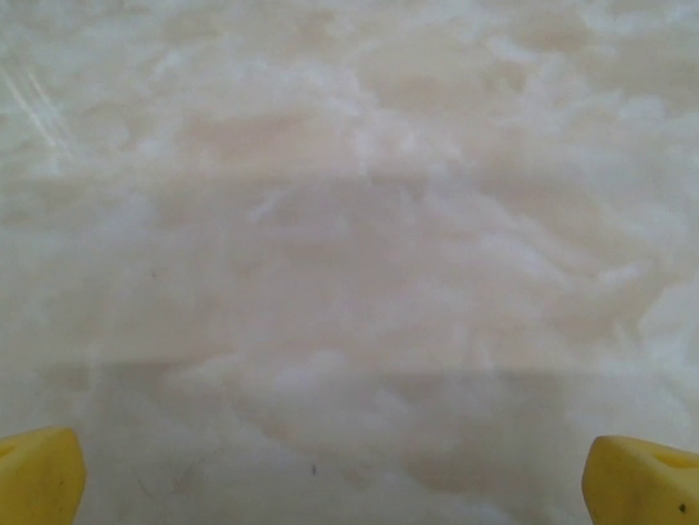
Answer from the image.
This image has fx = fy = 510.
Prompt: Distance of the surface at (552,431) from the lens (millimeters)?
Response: 131 mm

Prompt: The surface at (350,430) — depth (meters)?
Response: 0.132 m

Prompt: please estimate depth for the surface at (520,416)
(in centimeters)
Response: 13.3 cm

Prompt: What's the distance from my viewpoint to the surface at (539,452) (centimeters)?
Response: 12.8 cm

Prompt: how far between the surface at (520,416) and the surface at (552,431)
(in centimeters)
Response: 0.8 cm

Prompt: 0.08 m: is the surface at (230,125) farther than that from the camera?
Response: yep

